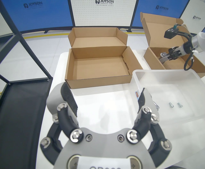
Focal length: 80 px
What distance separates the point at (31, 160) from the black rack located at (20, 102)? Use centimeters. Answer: 30.3 cm
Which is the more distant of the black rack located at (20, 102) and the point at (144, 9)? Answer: The point at (144, 9)
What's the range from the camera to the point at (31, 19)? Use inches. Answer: 52.6 in
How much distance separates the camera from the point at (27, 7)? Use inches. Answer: 46.4 in
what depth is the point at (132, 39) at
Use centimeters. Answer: 168.8 cm
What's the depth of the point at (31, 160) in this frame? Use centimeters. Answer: 27.4 cm
